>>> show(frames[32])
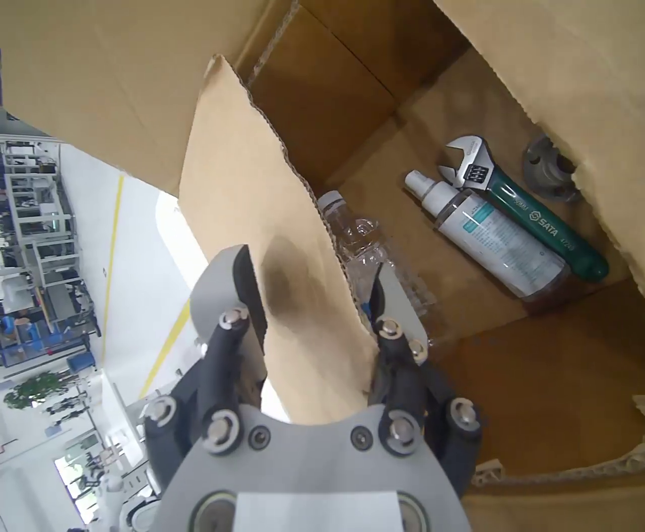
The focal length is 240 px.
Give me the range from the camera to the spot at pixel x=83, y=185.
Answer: ~2.9 m.
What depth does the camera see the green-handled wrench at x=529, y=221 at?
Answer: ~0.2 m.
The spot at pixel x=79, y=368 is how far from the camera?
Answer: ~4.4 m.
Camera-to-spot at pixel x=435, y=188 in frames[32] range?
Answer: ~0.2 m.
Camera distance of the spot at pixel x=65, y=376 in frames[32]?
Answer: ~4.2 m.
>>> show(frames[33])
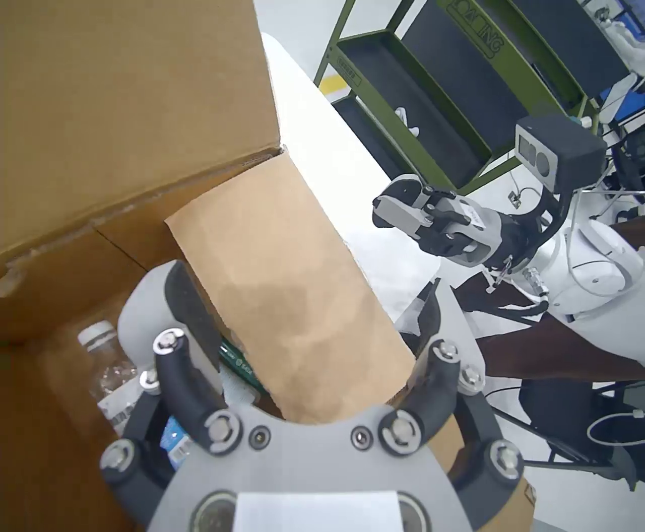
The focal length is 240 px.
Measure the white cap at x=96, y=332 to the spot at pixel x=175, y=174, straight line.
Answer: ~0.2 m.
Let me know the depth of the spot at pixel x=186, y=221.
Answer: ~0.2 m.
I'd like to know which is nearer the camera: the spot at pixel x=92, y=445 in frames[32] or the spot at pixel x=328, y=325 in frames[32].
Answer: The spot at pixel x=328, y=325 in frames[32].
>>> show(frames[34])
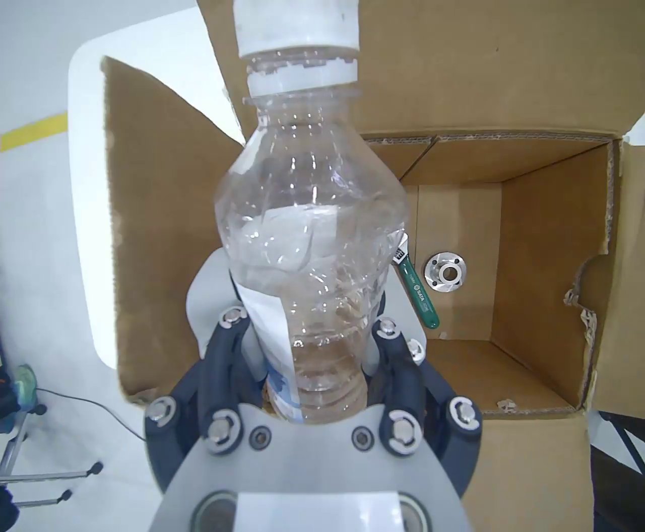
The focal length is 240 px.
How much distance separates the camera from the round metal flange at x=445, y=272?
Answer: ~0.3 m.
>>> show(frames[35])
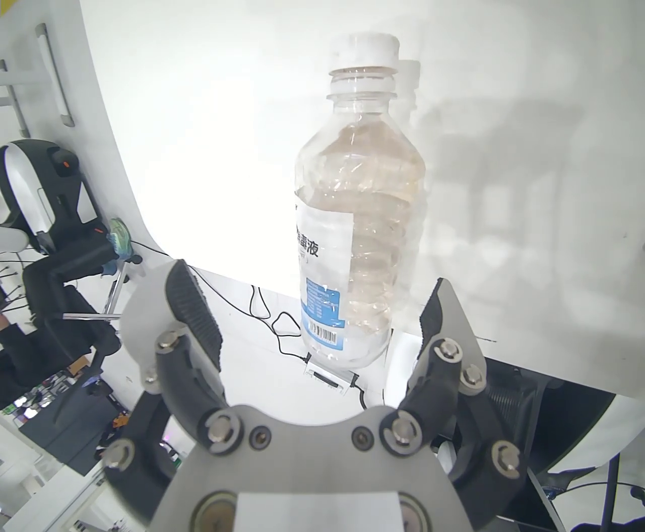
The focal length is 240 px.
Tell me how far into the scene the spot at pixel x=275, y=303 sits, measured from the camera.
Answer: ~1.2 m.
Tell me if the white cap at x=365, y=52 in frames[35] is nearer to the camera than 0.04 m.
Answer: No.
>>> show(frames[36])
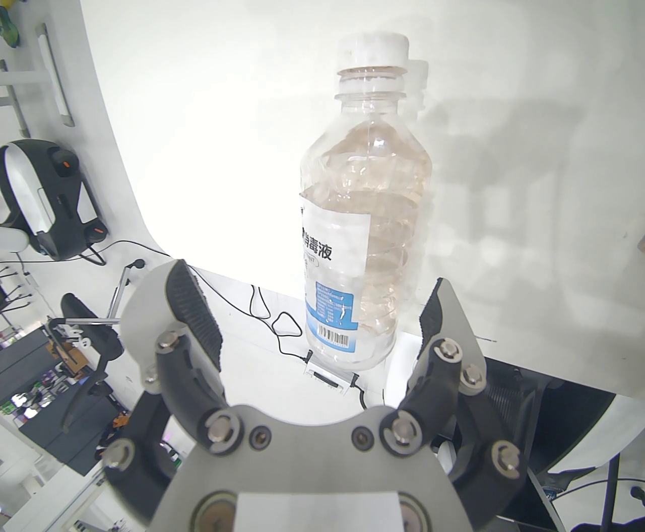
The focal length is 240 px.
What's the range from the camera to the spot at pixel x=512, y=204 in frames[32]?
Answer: ~0.2 m.
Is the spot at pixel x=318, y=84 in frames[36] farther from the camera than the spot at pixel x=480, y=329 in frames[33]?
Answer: No.
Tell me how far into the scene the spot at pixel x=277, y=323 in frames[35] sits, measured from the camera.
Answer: ~1.3 m.
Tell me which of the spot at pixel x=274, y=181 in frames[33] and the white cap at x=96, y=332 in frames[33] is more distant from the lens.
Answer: The white cap at x=96, y=332 in frames[33].
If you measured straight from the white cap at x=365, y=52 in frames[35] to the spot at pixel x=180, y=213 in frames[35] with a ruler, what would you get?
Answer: ~0.2 m.
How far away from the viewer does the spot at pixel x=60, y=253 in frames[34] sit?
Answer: ~1.1 m.
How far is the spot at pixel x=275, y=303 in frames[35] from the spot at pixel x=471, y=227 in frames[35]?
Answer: ~1.1 m.
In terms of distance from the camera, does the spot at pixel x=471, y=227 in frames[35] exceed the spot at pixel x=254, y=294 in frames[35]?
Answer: No.
